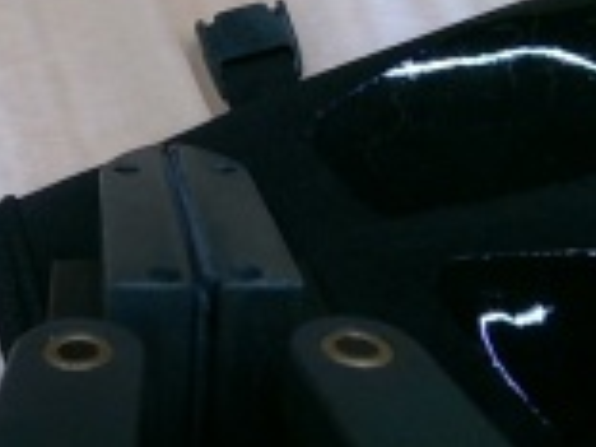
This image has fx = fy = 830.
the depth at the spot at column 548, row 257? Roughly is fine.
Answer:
about 0.10 m
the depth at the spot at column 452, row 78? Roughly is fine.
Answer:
about 0.11 m
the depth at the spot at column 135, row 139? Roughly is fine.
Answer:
about 0.12 m
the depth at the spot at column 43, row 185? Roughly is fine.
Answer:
about 0.11 m
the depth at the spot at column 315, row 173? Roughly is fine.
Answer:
about 0.10 m
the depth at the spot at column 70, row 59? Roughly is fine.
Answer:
about 0.12 m
